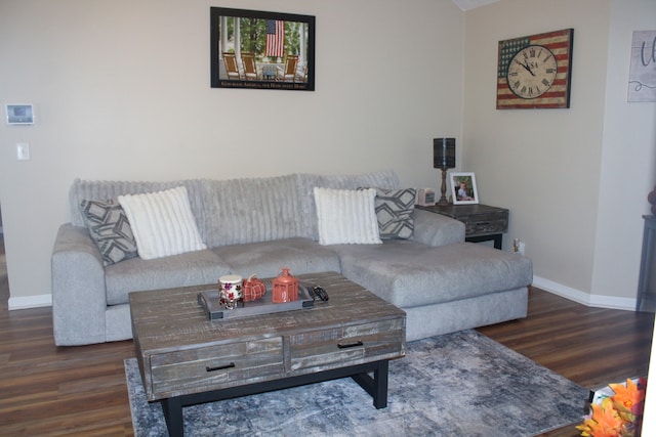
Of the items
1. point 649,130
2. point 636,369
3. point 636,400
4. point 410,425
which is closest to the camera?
point 636,400

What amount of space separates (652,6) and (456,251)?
6.64ft

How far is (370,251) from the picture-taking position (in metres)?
3.86

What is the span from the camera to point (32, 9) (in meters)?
3.76

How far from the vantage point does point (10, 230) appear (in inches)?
154

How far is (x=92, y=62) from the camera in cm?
395

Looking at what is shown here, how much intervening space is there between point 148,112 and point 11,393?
2.14 m

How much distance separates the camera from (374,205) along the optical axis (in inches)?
166

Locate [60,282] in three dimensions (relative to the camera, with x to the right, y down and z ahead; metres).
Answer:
(-1.47, 0.36, 3.15)

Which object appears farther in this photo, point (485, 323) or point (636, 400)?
point (485, 323)

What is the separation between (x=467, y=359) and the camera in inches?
125

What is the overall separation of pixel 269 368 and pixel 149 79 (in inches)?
102

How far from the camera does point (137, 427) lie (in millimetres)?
2453

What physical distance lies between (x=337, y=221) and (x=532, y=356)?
1.60m

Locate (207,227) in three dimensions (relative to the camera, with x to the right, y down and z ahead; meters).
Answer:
(-0.84, 0.06, 4.02)

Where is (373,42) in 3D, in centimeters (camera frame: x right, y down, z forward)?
(38, -147, 477)

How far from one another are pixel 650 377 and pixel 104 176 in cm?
394

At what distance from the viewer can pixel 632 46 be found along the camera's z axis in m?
3.77

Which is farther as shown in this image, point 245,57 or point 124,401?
point 245,57

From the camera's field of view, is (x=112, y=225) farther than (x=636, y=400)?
Yes

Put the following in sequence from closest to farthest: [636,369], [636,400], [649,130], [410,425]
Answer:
1. [636,400]
2. [410,425]
3. [636,369]
4. [649,130]

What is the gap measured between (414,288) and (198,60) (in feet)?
7.62

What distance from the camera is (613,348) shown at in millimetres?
3330
